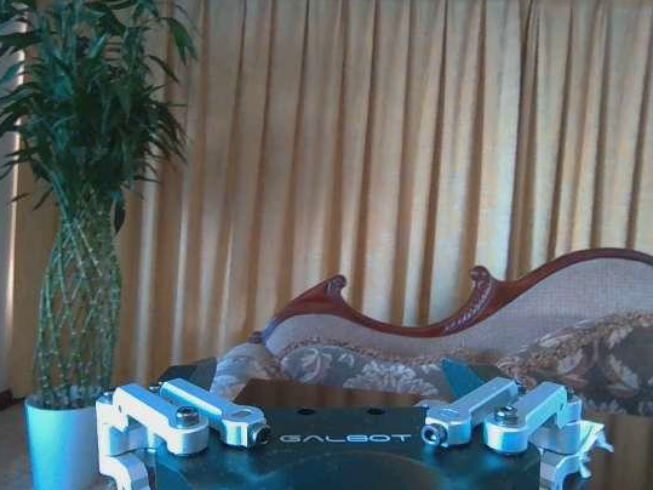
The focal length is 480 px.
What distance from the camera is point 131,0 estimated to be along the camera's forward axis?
1.926 meters

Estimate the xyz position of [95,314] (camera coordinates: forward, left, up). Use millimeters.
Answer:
(1884, 939, -283)

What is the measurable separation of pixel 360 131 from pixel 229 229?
0.851 metres

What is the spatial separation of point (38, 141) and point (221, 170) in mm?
937

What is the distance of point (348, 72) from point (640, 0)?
1.462m

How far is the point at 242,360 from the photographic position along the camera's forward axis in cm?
161.6

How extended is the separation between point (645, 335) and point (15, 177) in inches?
115.25

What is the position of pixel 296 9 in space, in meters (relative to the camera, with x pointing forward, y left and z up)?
(2.478, 0.158, 1.219)

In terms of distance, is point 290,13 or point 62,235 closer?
point 62,235

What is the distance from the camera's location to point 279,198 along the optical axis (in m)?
2.497

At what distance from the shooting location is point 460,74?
243.4 cm

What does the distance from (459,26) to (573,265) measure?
52.22 inches

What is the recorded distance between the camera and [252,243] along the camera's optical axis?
98.84 inches

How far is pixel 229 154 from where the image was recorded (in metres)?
2.508

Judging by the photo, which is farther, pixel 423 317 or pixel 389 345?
pixel 423 317

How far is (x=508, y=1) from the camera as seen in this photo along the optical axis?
2412 millimetres

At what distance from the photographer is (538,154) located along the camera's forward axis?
2439mm

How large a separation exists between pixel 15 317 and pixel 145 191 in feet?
3.330

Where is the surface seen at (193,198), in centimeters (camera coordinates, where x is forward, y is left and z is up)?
(252.0, 71.1, 24.9)

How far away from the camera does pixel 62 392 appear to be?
6.078ft
